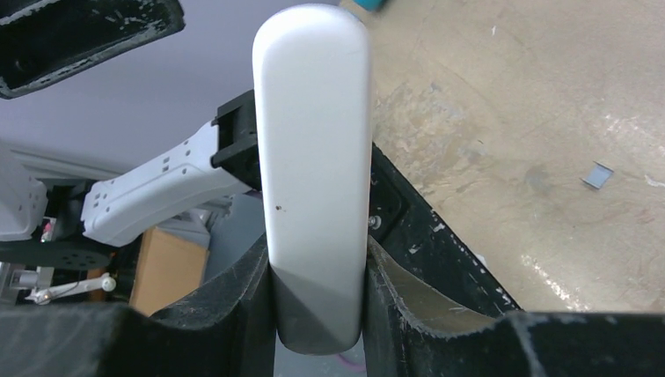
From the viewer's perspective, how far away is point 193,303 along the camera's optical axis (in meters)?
0.078

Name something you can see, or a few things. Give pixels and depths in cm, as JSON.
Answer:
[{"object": "stapler", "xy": [313, 155], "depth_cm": 9.0}]

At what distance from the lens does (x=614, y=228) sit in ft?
0.712

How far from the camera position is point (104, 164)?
0.610 meters

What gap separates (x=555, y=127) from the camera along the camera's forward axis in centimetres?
25.7

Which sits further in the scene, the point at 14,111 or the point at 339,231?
the point at 14,111

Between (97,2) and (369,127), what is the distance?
0.113 metres

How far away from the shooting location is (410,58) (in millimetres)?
392

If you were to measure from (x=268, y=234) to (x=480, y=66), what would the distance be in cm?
28.0

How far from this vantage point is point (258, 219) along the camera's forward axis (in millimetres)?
599

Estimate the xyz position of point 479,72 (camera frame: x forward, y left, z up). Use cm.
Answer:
(31.7, -12.1, 9.5)

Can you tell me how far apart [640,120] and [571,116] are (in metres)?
0.038

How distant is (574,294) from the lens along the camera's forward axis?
226 mm

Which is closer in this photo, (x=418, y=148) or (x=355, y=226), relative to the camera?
(x=355, y=226)

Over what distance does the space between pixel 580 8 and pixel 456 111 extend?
0.351ft

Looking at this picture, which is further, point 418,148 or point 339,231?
point 418,148

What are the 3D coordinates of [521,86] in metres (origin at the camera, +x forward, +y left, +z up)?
(0.284, -0.139, 0.075)

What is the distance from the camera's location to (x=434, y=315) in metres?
0.073
